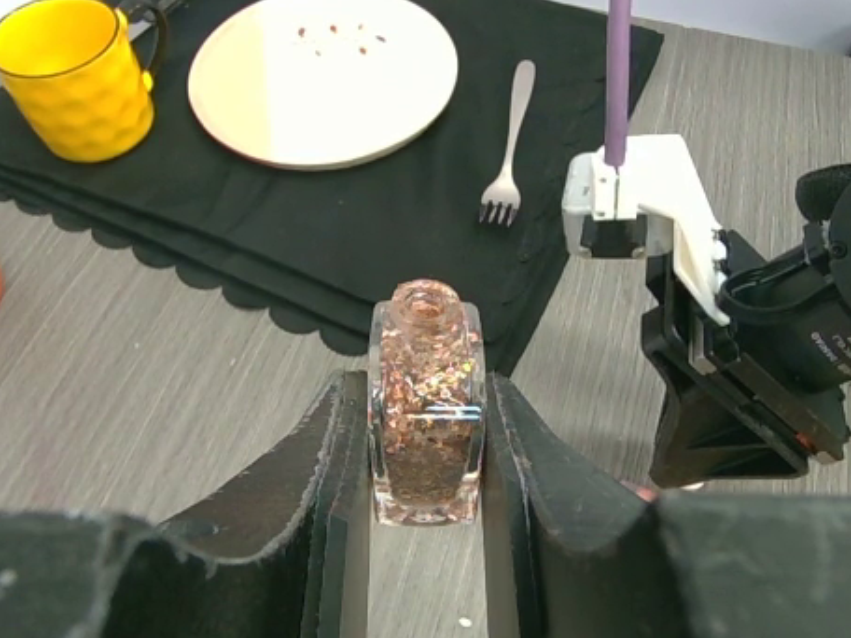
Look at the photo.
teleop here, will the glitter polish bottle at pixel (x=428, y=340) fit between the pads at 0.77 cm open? No.
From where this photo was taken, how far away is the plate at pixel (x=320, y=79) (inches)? Approximately 22.7 in.
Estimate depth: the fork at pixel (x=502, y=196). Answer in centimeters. I'd say 50.8 cm.
